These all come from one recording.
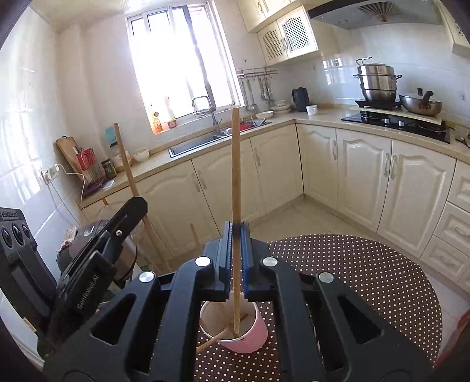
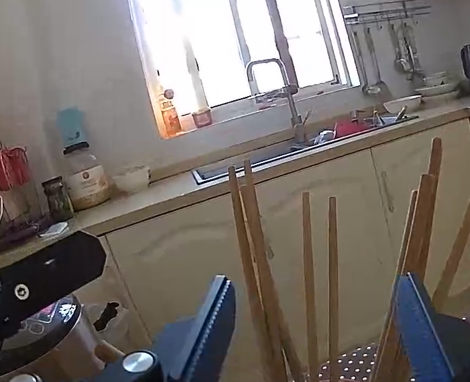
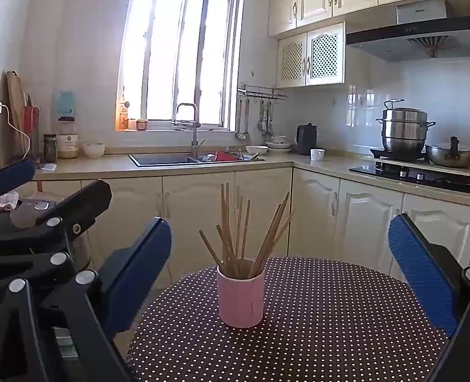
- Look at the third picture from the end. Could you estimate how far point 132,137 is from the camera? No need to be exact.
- 1.4 m
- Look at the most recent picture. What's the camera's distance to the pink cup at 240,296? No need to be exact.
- 0.4 m
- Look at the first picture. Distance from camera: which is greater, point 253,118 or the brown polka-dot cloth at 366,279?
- Point 253,118
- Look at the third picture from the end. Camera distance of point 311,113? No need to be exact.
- 1.3 m
